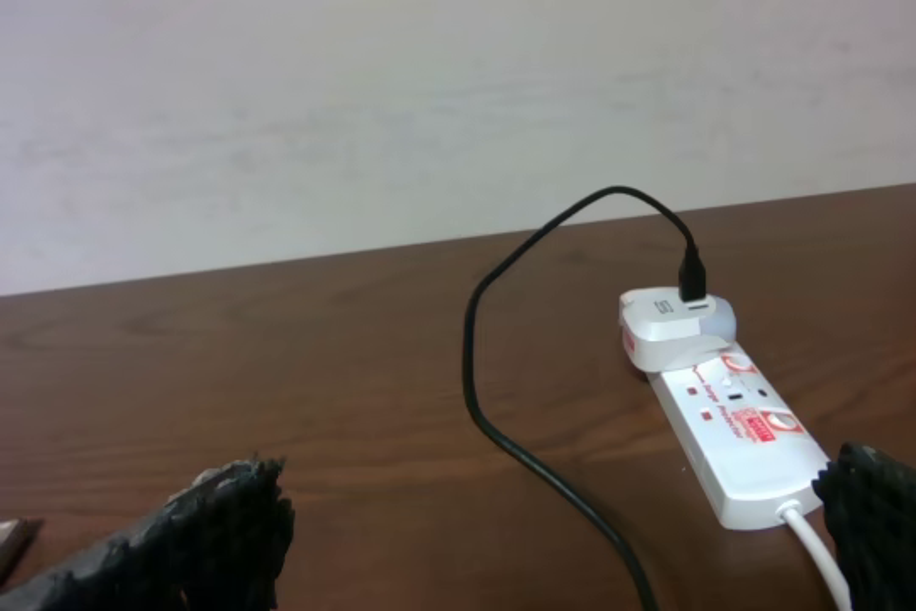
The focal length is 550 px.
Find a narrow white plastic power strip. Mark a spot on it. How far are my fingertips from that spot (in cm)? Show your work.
Where the fingertips would meet: pixel (536, 505), depth ≈ 9.5 cm
Narrow white plastic power strip: pixel (755, 455), depth ≈ 28.6 cm
Forward = object depth - fingertip depth = 28.6 - 9.5 = 19.1 cm
Right of the fingertips ≈ 11.4 cm
Down from the fingertips ≈ 4.5 cm
Total distance = √(forward² + right² + down²) = √(19.1² + 11.4² + 4.5²) = 22.7 cm
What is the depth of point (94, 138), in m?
0.525
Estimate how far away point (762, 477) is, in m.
0.274
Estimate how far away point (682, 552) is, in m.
0.268
